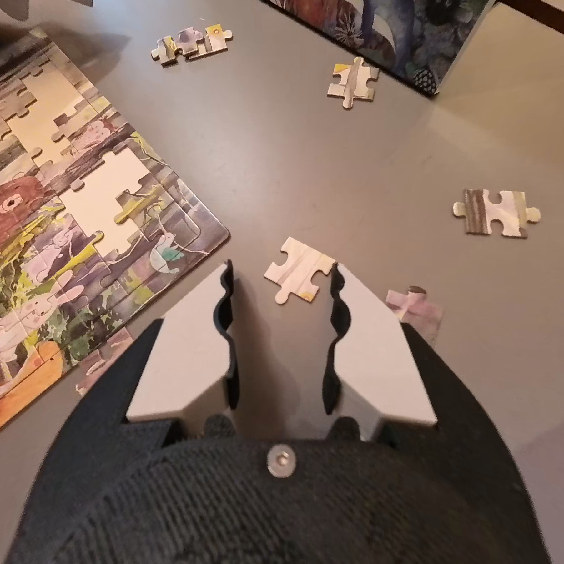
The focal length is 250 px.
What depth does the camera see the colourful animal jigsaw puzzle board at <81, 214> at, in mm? Somewhere near 183 mm.
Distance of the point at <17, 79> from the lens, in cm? The depth is 22.9 cm.
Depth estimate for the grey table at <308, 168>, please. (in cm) About 17.8 cm.
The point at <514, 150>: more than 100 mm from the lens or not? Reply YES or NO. YES
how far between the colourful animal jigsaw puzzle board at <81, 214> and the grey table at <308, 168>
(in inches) Estimated: 6.5 in.
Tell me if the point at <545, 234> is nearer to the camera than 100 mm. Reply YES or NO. NO
